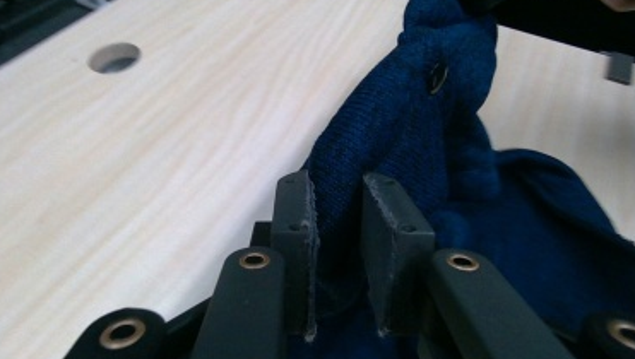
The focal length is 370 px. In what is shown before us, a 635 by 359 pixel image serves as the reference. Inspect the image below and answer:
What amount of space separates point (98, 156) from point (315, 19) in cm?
26.2

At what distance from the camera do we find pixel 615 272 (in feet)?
0.771

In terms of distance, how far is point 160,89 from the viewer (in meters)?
0.338

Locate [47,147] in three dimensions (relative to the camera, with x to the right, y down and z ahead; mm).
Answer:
(-222, -26, 294)

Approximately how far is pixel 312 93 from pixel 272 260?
0.284 meters

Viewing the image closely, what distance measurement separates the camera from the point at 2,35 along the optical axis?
1.648 meters

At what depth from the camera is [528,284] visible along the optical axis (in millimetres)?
235

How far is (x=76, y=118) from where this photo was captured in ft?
1.035

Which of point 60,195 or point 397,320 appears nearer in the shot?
point 397,320

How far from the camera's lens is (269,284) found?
2.51 inches

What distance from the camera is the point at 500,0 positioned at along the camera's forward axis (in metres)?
0.177

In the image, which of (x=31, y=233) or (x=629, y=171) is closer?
(x=31, y=233)

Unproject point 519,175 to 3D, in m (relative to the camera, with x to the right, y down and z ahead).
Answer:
(0.150, -0.003, 0.281)

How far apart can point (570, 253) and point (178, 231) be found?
0.260 metres

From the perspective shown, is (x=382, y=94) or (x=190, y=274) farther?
(x=190, y=274)

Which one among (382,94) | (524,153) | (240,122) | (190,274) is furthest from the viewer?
(240,122)

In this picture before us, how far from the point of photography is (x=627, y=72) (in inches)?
14.39

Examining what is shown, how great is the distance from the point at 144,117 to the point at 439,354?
0.315m

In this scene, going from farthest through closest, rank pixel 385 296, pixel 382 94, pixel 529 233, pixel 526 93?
pixel 526 93, pixel 529 233, pixel 382 94, pixel 385 296

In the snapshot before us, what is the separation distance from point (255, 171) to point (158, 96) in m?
0.130

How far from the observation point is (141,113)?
1.047 feet

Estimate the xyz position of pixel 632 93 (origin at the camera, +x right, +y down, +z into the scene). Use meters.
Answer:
(0.288, -0.079, 0.350)

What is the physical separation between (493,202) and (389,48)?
19.4 centimetres
